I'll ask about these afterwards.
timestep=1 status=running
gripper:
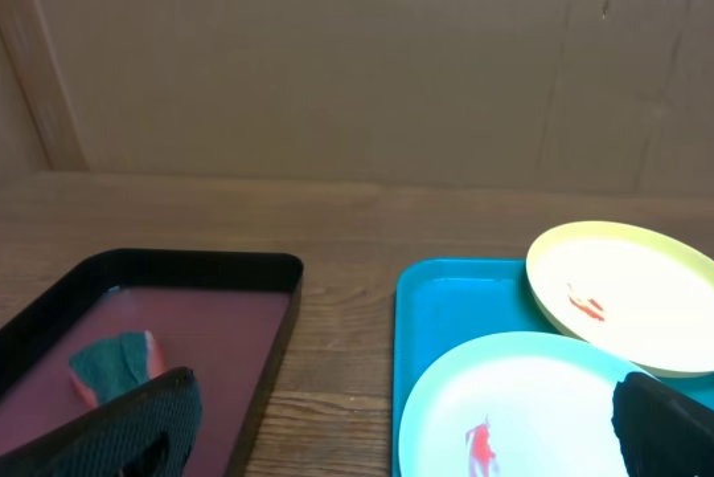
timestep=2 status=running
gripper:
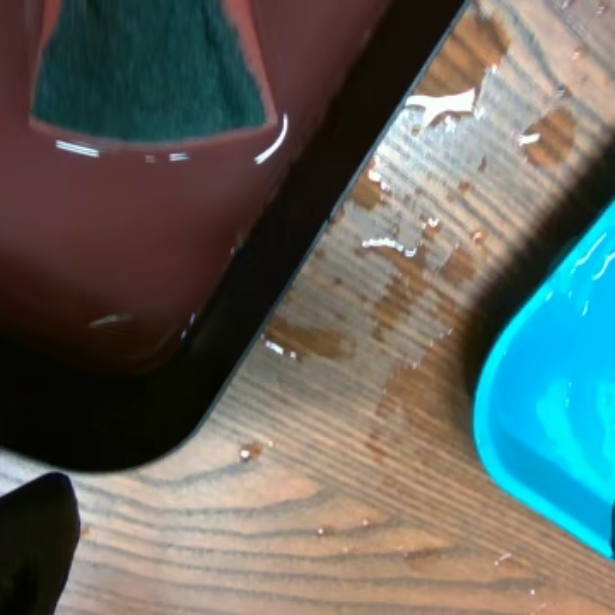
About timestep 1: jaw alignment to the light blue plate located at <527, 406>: 81 millimeters to the right and 157 millimeters down
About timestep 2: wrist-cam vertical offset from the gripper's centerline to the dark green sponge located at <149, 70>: 67 millimeters up
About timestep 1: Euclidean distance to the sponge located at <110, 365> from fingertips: 267 millimeters
